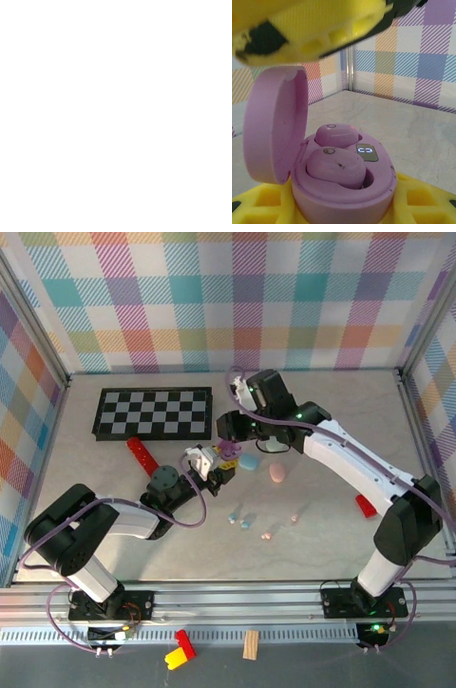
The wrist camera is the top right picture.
Operator: Is the spot at column 333, row 113 farther from the camera than the purple charging case at column 345, row 189, or is it the other way around?
Robot: the spot at column 333, row 113
Operator: distance camera the spot at column 342, row 36
Robot: 8 cm
Operator: what is distance of the spot at column 384, row 126 to the camera
Robot: 51 cm
Operator: What's the range from the camera to the spot at column 300, row 186?
Robot: 6 cm
Operator: Depth of the spot at column 346, row 18 from the viewer?
Robot: 7 cm
Operator: Which is farther out, the spot at column 334, row 122 or the spot at column 417, row 196?
Robot: the spot at column 334, row 122
